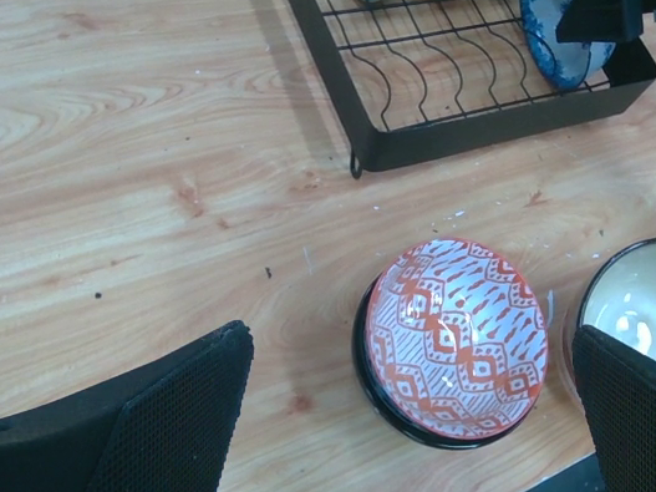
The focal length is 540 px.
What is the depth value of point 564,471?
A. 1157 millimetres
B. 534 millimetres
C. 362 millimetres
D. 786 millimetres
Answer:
C.
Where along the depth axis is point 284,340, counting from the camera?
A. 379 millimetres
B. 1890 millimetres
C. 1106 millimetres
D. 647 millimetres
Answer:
A.
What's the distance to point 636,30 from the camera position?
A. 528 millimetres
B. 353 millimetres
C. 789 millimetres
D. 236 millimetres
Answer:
B.
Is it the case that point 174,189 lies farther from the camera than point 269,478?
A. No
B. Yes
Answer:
B.
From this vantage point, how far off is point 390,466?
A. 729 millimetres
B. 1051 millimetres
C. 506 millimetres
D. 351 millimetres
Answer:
D.
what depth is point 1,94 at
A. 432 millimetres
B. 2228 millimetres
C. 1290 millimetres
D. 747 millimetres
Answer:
A.
